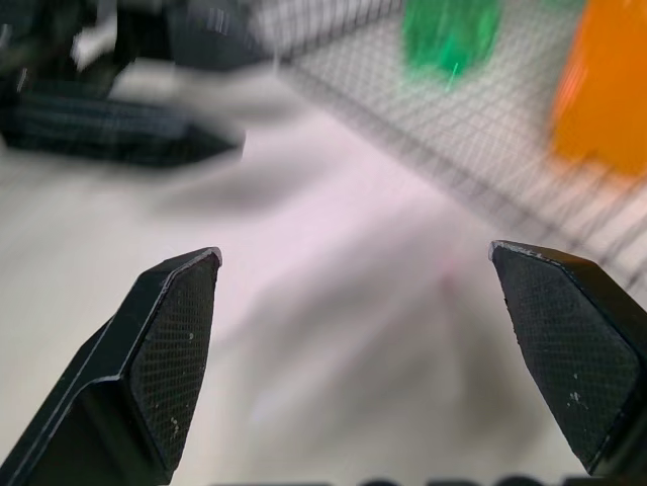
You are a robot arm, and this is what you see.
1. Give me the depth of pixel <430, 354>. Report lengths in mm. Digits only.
149
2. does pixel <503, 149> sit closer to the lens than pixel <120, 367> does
no
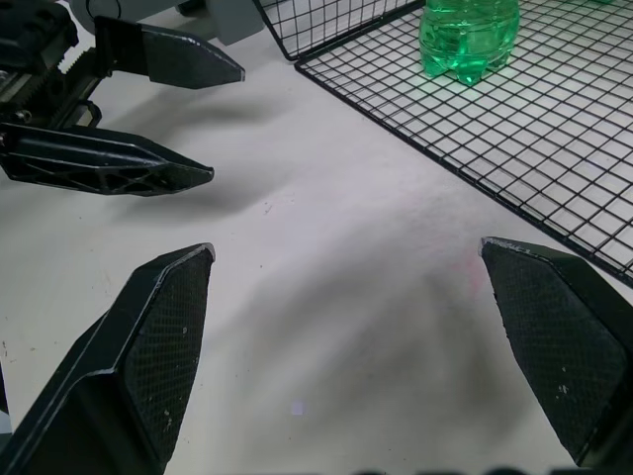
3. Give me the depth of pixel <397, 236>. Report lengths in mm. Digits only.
187
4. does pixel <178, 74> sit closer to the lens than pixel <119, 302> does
no
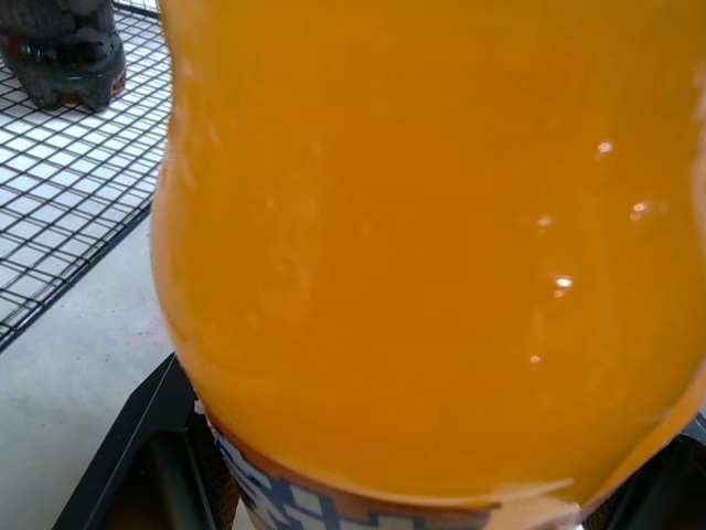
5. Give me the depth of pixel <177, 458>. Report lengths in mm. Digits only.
63
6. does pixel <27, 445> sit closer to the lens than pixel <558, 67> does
no
